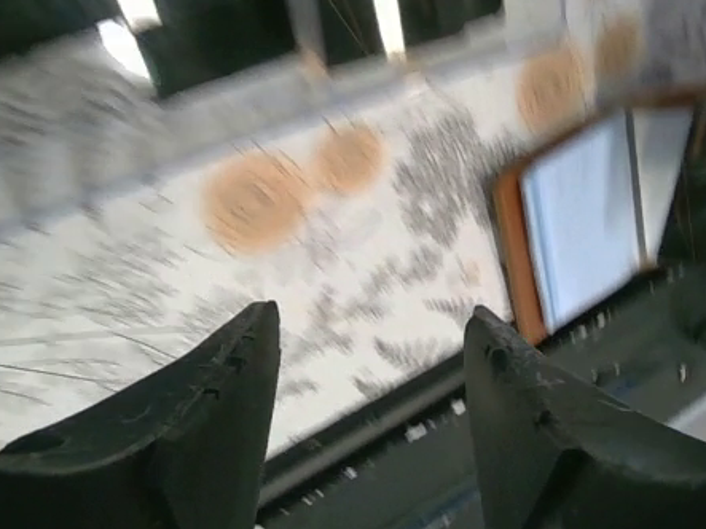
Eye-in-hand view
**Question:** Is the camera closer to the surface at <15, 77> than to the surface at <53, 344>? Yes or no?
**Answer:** Yes.

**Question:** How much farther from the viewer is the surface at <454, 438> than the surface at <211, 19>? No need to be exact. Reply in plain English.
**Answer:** 138 millimeters more distance.

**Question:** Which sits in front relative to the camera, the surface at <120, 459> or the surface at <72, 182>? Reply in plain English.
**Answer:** The surface at <120, 459>, by the look of it.

